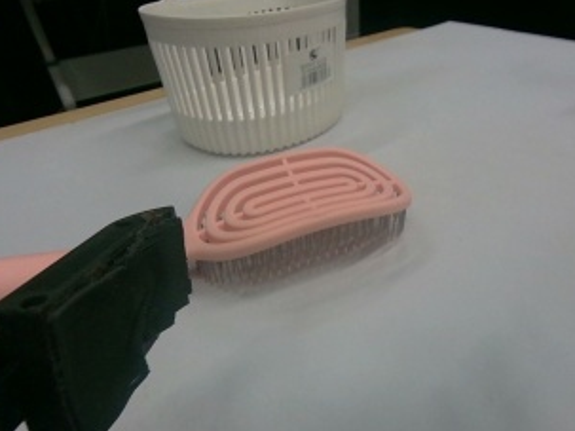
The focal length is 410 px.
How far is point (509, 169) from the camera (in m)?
0.293
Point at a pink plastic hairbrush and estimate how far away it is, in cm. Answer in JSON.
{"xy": [310, 204], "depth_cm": 20.1}
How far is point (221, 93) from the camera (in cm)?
28.4
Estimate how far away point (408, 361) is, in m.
0.167
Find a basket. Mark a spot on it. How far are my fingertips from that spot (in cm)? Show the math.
Where the fingertips would meet: pixel (382, 232), depth ≈ 11.2 cm
Basket: pixel (249, 42), depth ≈ 26.4 cm
Ahead = object depth − fingertip depth = 26.4 − 11.2 = 15.2 cm
Right of the fingertips ≈ -7.1 cm
Down from the fingertips ≈ -11.3 cm
Distance = √(ahead² + right² + down²) = √(15.2² + (-7.1)² + (-11.3)²) = 20.2 cm
